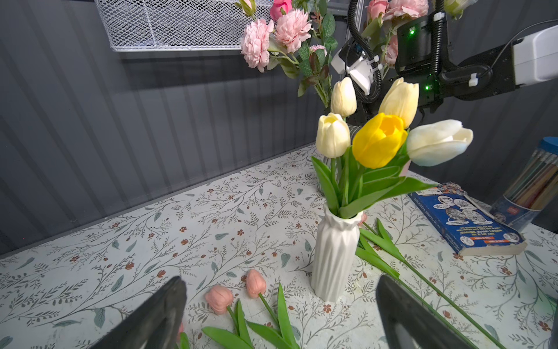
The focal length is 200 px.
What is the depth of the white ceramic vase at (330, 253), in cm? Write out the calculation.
Real size ≈ 5.6 cm
Edges: (314, 250), (353, 258)
Size in pixels = √((353 - 314)² + (258 - 250)²) = 40 px
Distance = focal length × real size / size in pixels = 200 × 5.6 / 40 = 28.0 cm
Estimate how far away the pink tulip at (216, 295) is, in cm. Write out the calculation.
Real size ≈ 3.8 cm
Edges: (210, 289), (227, 306)
Size in pixels = √((227 - 210)² + (306 - 289)²) = 24 px
Distance = focal length × real size / size in pixels = 200 × 3.8 / 24 = 31.7 cm
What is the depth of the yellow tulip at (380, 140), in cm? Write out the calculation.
Real size ≈ 3.1 cm
Edges: (364, 125), (395, 154)
Size in pixels = √((395 - 364)² + (154 - 125)²) = 42 px
Distance = focal length × real size / size in pixels = 200 × 3.1 / 42 = 14.8 cm
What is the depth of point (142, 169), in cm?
54.2
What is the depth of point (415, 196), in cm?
54.2
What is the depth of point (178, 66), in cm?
49.4
